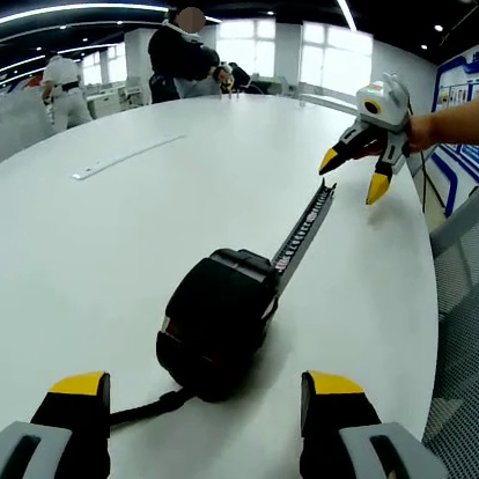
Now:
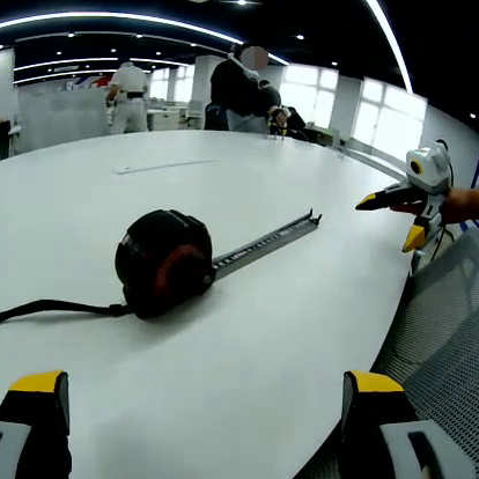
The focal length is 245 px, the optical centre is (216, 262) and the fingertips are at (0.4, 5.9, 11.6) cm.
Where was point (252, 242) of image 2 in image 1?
[285, 241]
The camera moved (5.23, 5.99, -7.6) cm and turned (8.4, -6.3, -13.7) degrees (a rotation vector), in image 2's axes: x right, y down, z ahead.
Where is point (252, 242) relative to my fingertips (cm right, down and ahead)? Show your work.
In image 1: (285, 241)
Lens distortion: small
Without the rotation = (285, 241) rotated by (-8.4, 6.3, 13.7) degrees = (314, 298)
Shift in x = 314 − 252 = 62 px
Pixels from centre = 314 − 216 = 98 px
Depth = (focal length × move right − pixels from centre × move ahead) ÷ shift = (245 × 5.23 − 98 × (-7.6)) ÷ 62 = (1281.35 − (-744.8)) ÷ 62 = 2026.15 ÷ 62 = 32.7 cm
Right of the camera = (x − centre x) × depth ÷ focal length = (252 − 216) × 32.7 ÷ 245 = 4.8 cm
Down from the camera = (y − centre y) × depth ÷ focal length = (242 − 262) × 32.7 ÷ 245 = -2.7 cm
From the fingertips = (right, down, depth) − fingertips = (4.8, -2.7, 32.7) − (0.4, 5.9, 11.6) = (4.4, -8.6, 21.1) cm
Between the fingers? no
